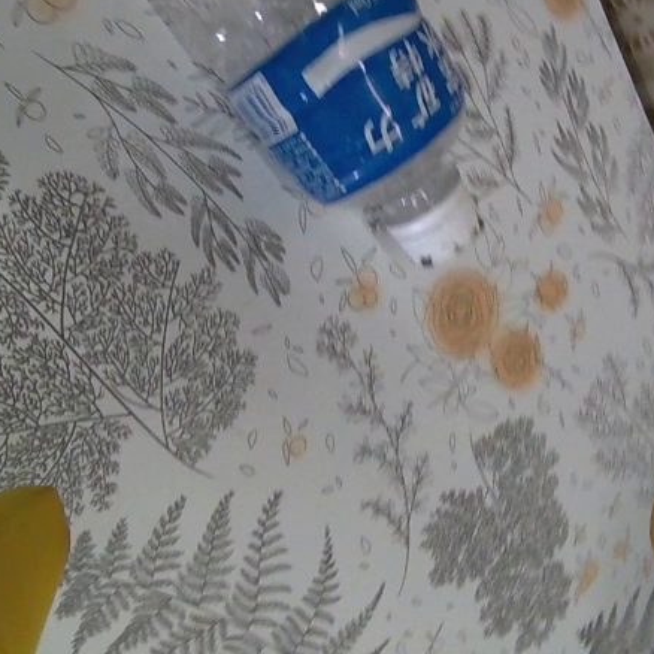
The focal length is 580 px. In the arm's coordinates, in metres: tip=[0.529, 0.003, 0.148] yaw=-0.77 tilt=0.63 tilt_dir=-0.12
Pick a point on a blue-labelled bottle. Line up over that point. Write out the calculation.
Blue-labelled bottle: at (317, 41)
Going straight down, the gripper lands at: (171, 368)
Error right in the picture ≈ 0.028 m
Error up in the picture ≈ 0.097 m
Picture right, in the arm's axes = (cos(yaw), sin(yaw)) = (cos(-0.77), sin(-0.77)) = (0.718, -0.696)
Picture up, in the arm's axes = (-sin(yaw), cos(yaw)) = (0.696, 0.718)
Move = error right × picture right + error up × picture up = 0.028 × (0.718, -0.696) + 0.097 × (0.696, 0.718) = (0.088, 0.050) m
New position = tip + move = (0.529, 0.003) + (0.088, 0.050) = (0.617, 0.053) m
Distance to move = √(0.088² + 0.050²) = 0.101 m
Already lined up (within 0.02 m)? 0.101 ≥ 0.02, so no
